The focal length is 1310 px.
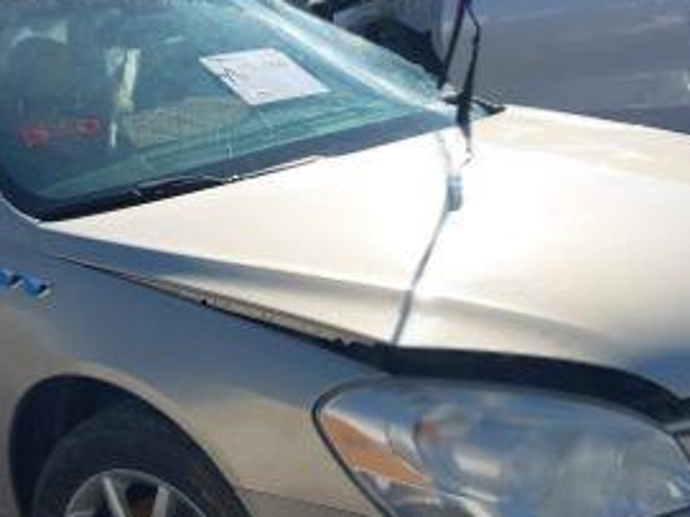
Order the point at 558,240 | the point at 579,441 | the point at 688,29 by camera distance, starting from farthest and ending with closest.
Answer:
the point at 688,29
the point at 558,240
the point at 579,441

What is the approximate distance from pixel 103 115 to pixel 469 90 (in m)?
1.07

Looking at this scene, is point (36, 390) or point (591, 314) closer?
point (591, 314)

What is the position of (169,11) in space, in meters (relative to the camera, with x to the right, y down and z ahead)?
(-0.50, -0.70, 3.78)

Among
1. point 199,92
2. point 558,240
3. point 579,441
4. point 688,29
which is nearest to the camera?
point 579,441

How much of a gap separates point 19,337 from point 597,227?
4.16 ft

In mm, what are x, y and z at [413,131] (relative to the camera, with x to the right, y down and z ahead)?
(178, -333, 3564)

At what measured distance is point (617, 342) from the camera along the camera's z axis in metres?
2.36

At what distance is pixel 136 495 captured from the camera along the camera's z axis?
2.78 m

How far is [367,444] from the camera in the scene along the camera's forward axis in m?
2.34

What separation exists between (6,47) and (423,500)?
1803 mm

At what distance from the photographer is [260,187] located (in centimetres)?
308

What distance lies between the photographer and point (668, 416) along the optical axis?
7.65ft

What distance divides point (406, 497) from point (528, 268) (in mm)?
561

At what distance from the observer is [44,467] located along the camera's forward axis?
9.50ft

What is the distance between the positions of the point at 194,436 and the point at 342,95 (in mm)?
1443

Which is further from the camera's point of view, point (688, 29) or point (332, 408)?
point (688, 29)

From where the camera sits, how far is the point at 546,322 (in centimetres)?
241

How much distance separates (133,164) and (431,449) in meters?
1.25

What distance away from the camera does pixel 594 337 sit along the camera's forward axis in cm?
237

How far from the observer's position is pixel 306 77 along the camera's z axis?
147 inches

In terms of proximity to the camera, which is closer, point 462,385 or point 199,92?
point 462,385

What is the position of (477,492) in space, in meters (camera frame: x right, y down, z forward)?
(0.23, 0.40, 2.27)
